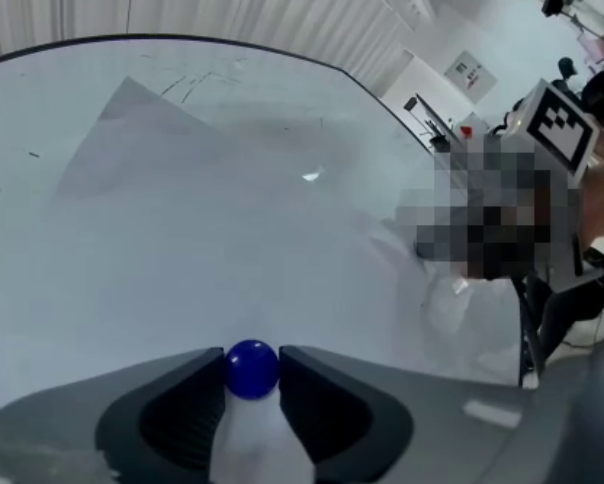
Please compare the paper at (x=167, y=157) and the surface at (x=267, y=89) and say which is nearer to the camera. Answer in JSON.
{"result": "paper at (x=167, y=157)"}
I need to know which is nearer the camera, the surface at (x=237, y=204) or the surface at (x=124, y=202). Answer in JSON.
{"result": "surface at (x=124, y=202)"}
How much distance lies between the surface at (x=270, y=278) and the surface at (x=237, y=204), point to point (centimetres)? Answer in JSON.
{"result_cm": 5.2}
